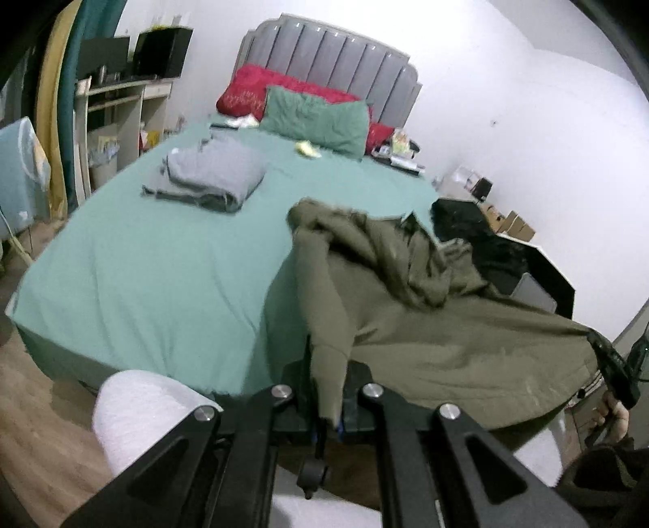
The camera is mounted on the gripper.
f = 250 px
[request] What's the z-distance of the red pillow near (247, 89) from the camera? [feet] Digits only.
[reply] 4.1
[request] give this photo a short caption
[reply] gripper over clothes on a bed
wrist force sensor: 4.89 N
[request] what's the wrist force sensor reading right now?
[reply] 4.89 N
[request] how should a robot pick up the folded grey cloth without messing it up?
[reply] grip it through all its layers or support it from underneath, then lift slowly so it stays folded.
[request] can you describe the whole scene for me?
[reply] it's a bedroom with white walls and a bed covered in a light green sheet, with red and green pillows against a grey padded headboard. a folded grey cloth and a spread-out olive garment lie on the bed, with a black gripper in the foreground. there's a desk with electronics to the left and some clutter on the right side.
